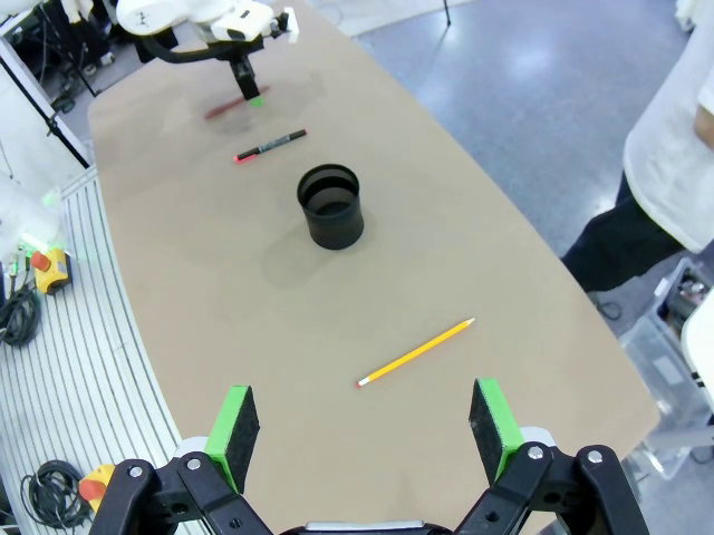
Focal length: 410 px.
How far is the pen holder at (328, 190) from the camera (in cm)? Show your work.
Actual size ≈ 11.8 cm
Opposite edges: (325, 165), (334, 248)
Size in the image = √((334 - 325)² + (248 - 165)²) = 83 px
Distance from the camera = focal length × actual size / size in the image = 410 × 11.8 / 83 = 58.3 cm
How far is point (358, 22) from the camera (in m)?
2.217
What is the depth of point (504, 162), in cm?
174.9
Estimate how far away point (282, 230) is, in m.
0.609
